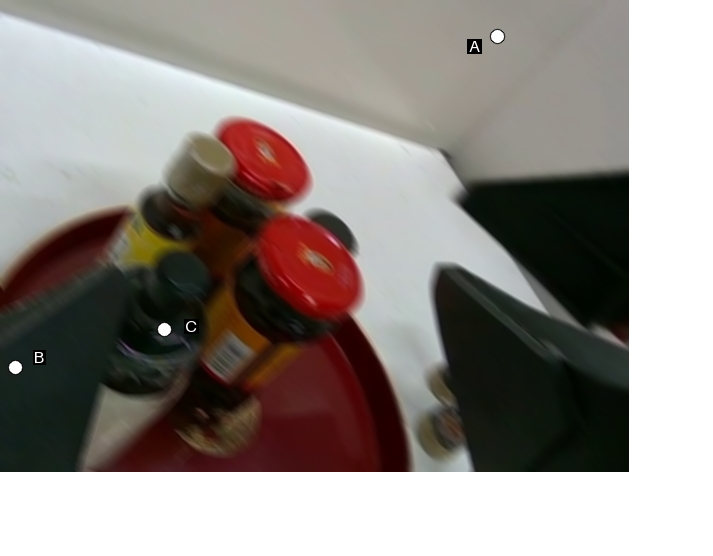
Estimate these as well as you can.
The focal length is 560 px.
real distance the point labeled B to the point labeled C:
14.7 cm
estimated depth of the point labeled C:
23.8 cm
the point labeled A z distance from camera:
79.7 cm
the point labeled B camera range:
9.3 cm
